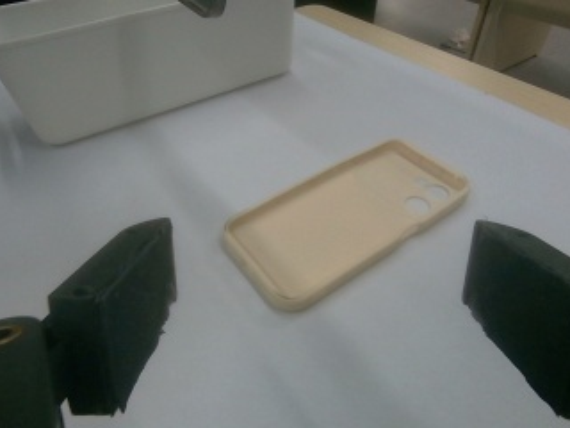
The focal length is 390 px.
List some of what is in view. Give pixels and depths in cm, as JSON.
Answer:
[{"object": "beige phone case", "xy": [348, 222], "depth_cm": 26.5}]

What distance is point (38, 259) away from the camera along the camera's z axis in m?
0.252

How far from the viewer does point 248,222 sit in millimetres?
267

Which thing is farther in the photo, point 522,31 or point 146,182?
point 522,31

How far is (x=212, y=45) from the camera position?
35.6 centimetres

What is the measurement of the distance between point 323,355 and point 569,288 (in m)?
0.150

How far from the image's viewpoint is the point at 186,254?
0.252 m

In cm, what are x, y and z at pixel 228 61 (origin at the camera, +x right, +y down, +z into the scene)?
(-5.4, -14.8, 37.4)

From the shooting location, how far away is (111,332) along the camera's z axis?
0.066 meters

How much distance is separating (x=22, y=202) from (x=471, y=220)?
0.327 metres

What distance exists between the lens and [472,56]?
1708mm

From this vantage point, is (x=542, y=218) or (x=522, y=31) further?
(x=522, y=31)

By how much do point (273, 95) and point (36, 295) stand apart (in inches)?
10.66

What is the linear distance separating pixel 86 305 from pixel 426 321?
19.1 cm

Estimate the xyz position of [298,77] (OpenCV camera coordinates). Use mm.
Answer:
(14, -147, 417)

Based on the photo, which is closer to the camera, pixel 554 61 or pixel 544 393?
pixel 544 393

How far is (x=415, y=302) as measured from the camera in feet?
0.723

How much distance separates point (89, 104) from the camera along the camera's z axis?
0.331 metres
